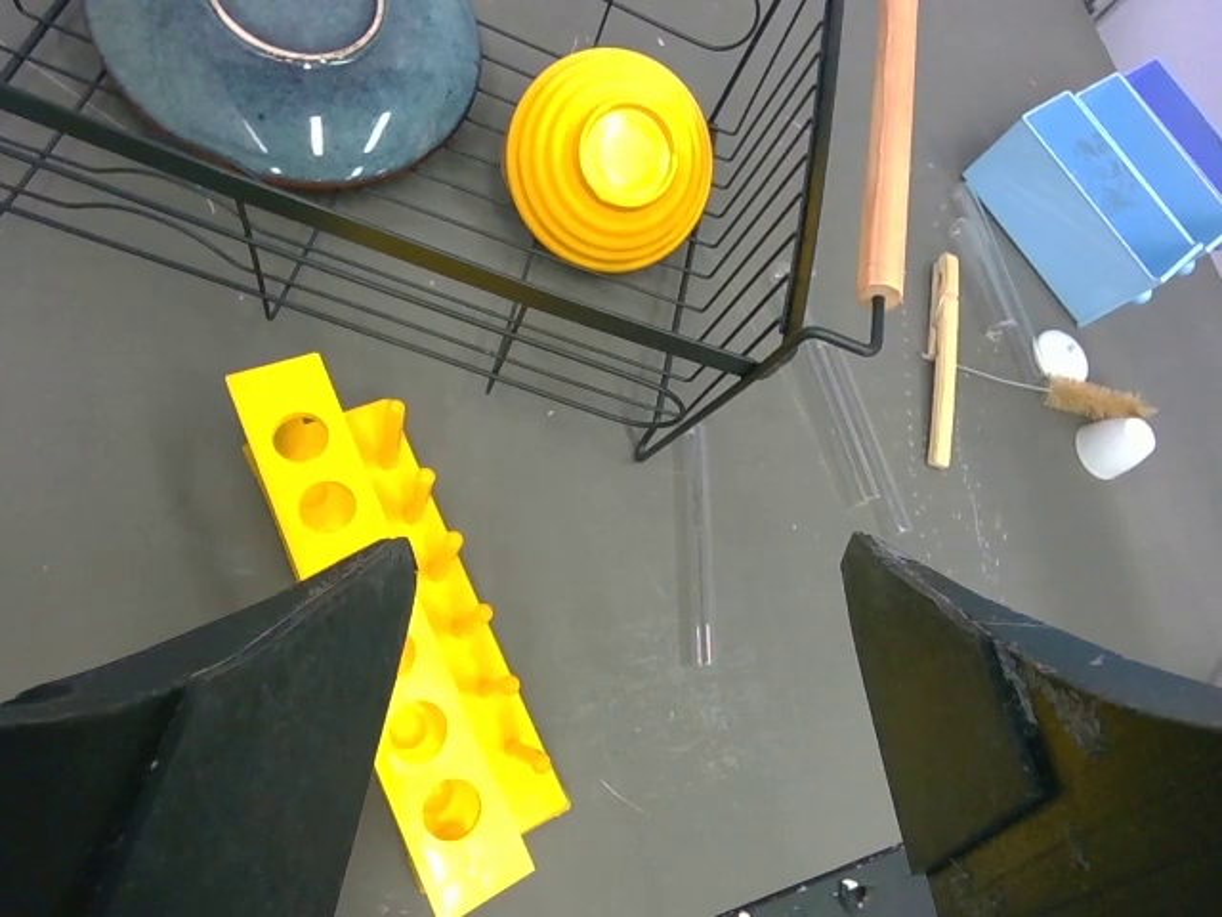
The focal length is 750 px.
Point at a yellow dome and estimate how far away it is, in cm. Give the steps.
Position in the image: (608, 148)
Edge pixels: (561, 256), (658, 63)
Apparent size = √((658 - 561)² + (256 - 63)²) = 216 px
True size ≈ 12.2 cm
Depth = focal length · true size / apparent size = 750 · 12.2 / 216 = 42.4 cm
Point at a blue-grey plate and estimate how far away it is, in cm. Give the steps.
Position in the image: (308, 94)
Edge pixels: (126, 93), (474, 93)
Apparent size = 474 - 126 = 348 px
True size ≈ 18.3 cm
Depth = focal length · true size / apparent size = 750 · 18.3 / 348 = 39.4 cm
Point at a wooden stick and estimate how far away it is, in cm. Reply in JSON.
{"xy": [944, 304], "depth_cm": 55.8}
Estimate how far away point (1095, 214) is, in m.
0.569
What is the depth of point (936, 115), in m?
0.658
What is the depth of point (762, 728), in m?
0.422
